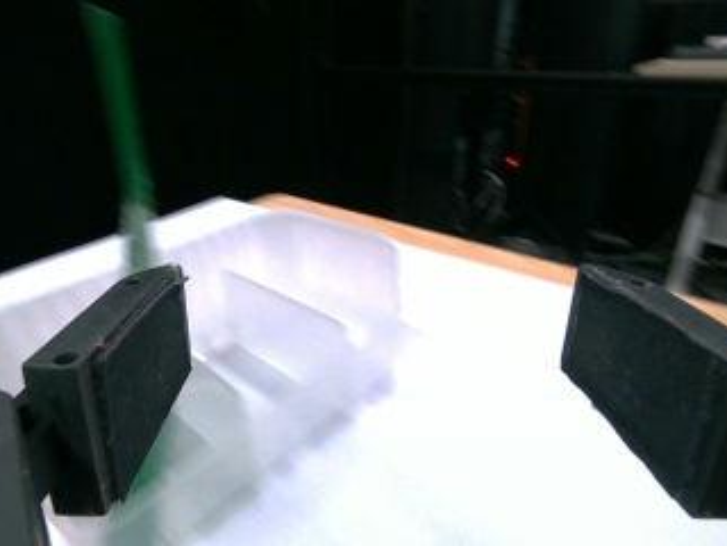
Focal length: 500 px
The camera is separated from point <103, 442> by 6.7cm.
From the lens, point <87, 73> is about 113.2cm away.
The distance of point <682, 492> from point <498, 501> is about 20.0cm.
From the viewpoint of this photo, point <498, 501> is 25.4cm away.
